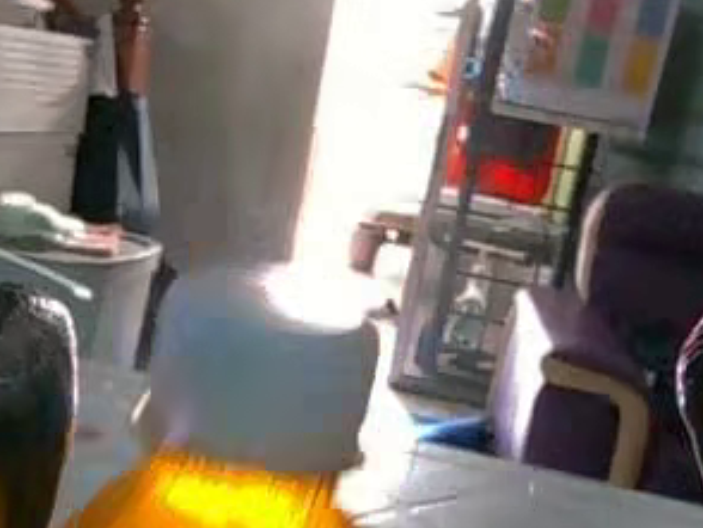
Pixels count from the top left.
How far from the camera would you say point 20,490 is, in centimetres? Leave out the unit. 8.0
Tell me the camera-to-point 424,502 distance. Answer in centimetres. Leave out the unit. 55.3
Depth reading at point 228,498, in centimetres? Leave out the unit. 9.8
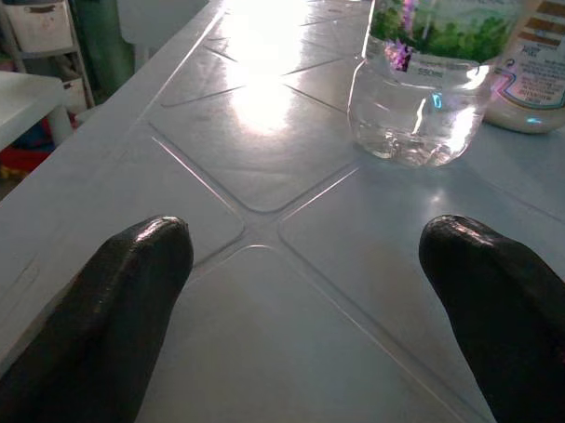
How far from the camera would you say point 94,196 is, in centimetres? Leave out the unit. 14.7
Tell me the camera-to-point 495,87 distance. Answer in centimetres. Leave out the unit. 22.4
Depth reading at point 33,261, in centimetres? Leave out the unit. 11.8
